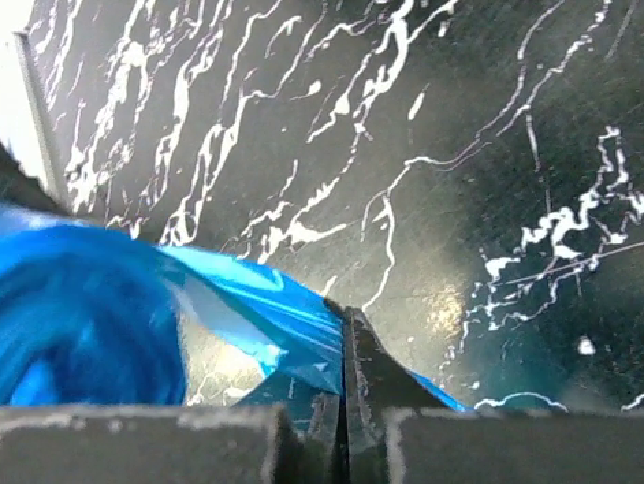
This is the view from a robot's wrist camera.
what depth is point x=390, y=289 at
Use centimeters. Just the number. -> 20.4
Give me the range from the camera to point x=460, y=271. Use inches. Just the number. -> 7.2
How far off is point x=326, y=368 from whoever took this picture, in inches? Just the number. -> 3.9
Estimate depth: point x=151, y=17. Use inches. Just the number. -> 14.4
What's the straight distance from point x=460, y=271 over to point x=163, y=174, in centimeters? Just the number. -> 22.5
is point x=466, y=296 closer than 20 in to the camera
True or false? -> true
